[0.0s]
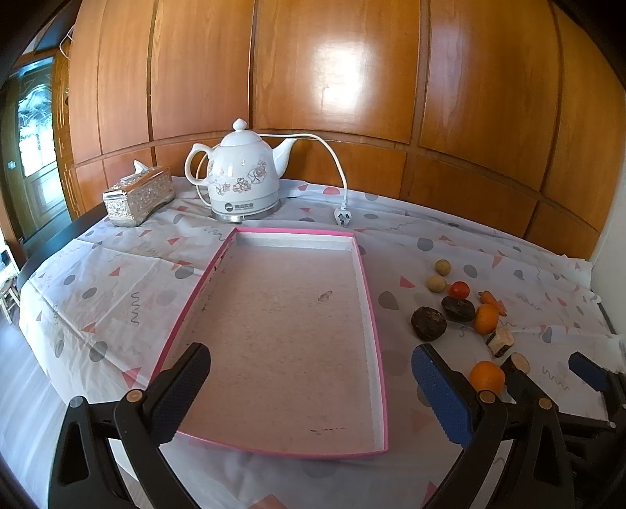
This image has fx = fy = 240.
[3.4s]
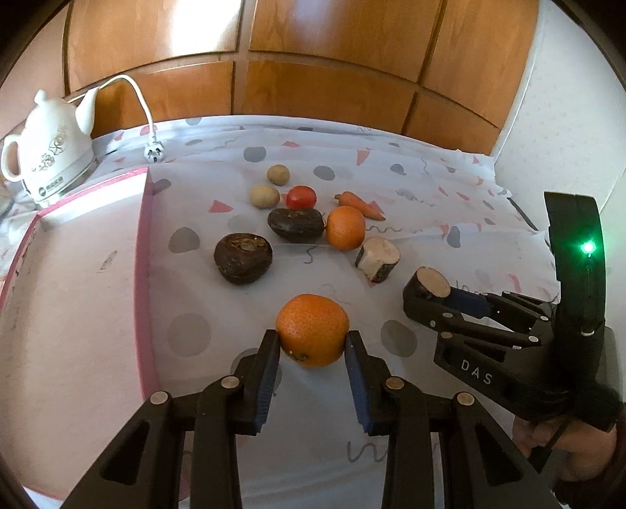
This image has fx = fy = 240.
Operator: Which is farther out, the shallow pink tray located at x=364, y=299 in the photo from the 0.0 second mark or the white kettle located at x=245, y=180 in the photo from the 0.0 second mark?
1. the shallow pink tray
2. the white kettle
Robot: 2
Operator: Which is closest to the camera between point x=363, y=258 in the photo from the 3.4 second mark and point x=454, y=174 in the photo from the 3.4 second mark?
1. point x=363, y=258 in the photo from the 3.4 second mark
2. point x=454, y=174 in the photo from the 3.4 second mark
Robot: 1
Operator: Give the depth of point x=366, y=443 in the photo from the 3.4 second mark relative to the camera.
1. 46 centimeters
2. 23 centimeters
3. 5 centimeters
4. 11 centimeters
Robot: 4
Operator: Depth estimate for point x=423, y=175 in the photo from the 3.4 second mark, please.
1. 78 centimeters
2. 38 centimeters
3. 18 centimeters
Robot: 2
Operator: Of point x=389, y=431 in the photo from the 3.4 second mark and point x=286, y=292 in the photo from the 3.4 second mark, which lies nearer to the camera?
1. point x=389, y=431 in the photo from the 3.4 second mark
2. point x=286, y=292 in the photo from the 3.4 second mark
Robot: 1
